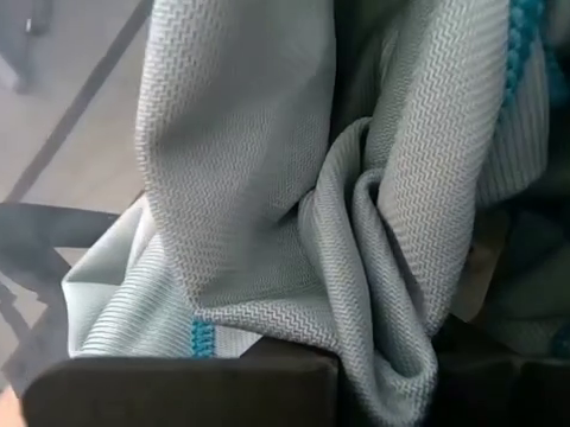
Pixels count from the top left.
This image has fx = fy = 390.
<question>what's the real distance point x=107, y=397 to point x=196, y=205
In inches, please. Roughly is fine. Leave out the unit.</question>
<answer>2</answer>
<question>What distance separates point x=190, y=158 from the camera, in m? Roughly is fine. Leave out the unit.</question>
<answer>0.08</answer>
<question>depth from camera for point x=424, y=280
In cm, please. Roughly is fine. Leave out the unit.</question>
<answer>7</answer>
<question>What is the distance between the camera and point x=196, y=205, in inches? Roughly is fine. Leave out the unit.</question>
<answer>3</answer>
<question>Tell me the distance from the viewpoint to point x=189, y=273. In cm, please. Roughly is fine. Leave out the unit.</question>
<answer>8</answer>
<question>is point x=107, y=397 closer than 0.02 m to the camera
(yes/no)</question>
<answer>no</answer>
